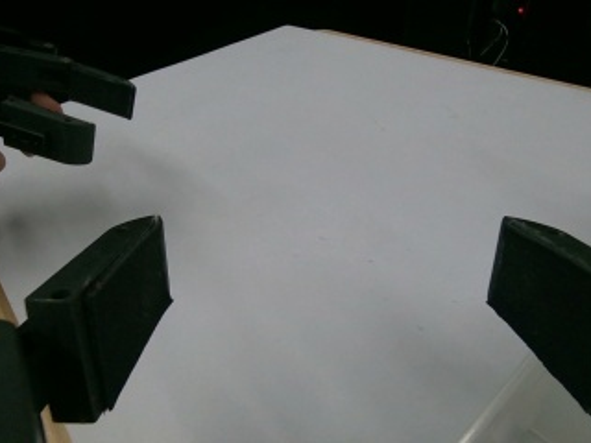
Judging by eye, the point at (281, 359) is 20 cm from the camera.
Of the point at (268, 366) and the point at (289, 181), the camera is farther from the point at (289, 181).
When the point at (220, 290) and the point at (327, 167) are compared by camera distance, the farther is the point at (327, 167).
